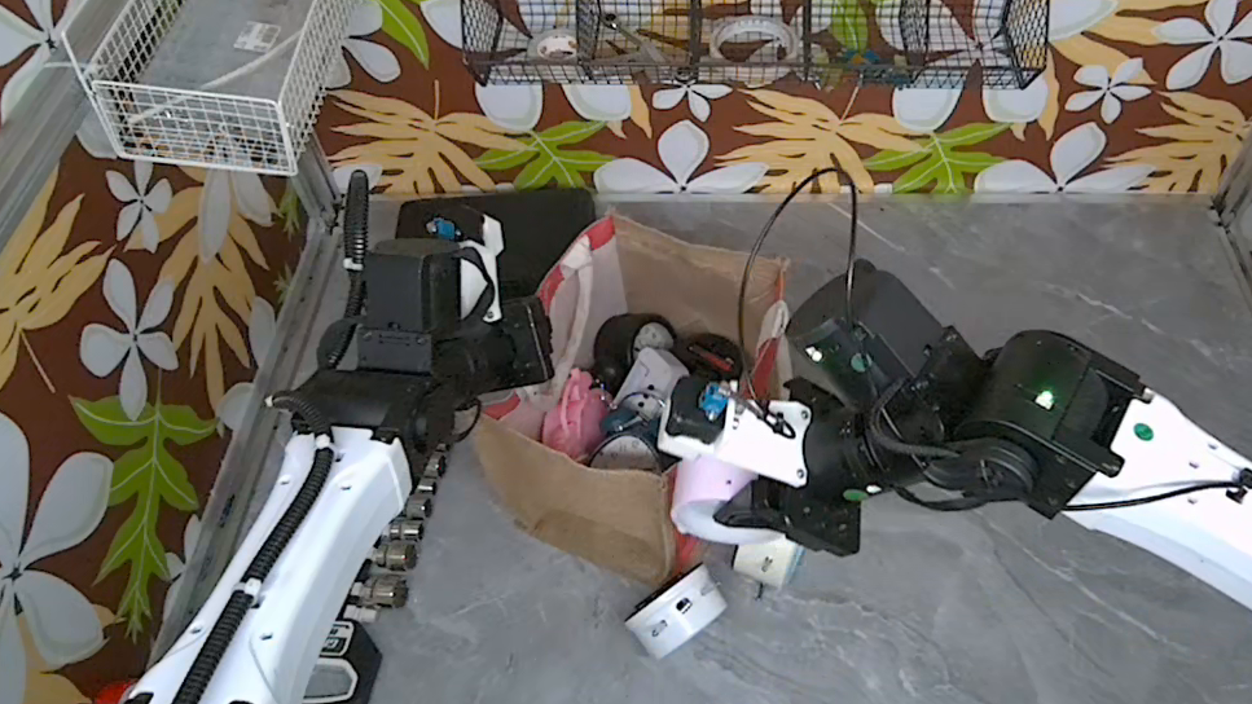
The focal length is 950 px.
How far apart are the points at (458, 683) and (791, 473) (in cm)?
46.9
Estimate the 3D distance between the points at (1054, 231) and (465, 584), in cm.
82.0
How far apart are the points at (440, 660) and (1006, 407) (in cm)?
63.5
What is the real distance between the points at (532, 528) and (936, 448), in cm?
54.5
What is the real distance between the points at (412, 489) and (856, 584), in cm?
48.3
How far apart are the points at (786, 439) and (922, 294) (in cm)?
63.7
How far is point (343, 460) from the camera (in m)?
0.536
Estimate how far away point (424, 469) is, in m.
0.595
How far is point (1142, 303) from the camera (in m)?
1.129
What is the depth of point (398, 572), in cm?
90.1
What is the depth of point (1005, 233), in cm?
119.5
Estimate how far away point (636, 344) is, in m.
0.959
